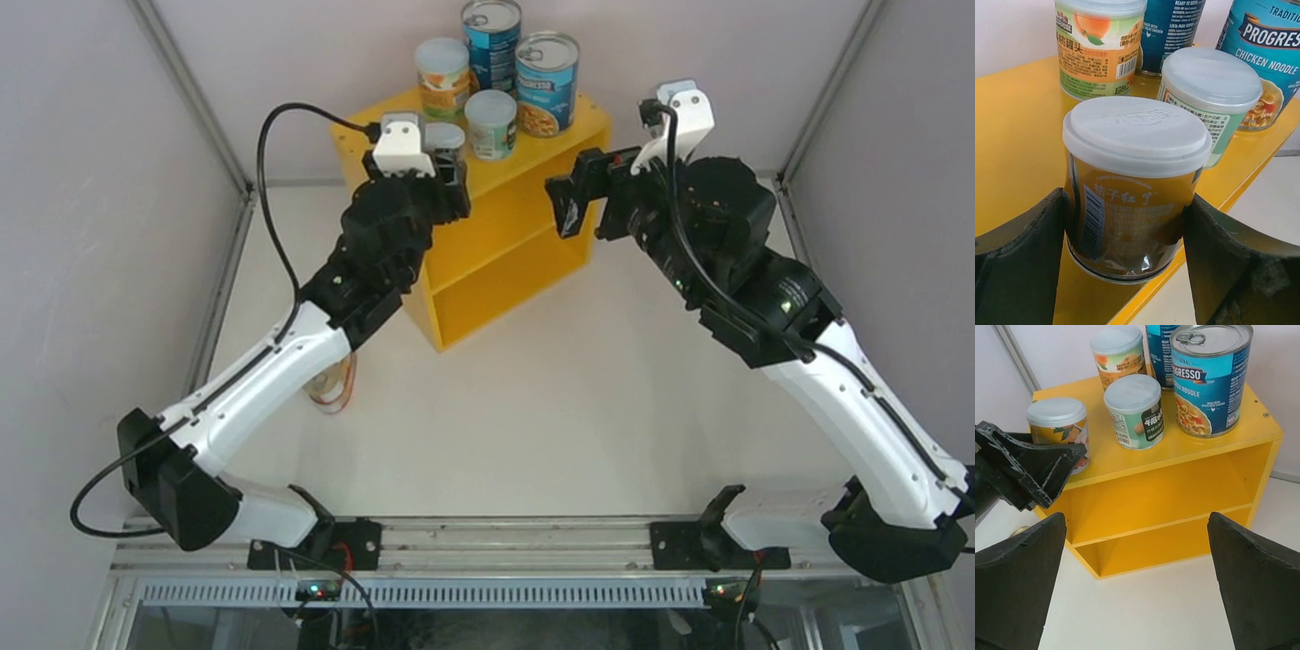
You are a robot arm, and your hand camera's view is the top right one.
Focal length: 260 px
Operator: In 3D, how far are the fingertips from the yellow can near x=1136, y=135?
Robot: 56 millimeters
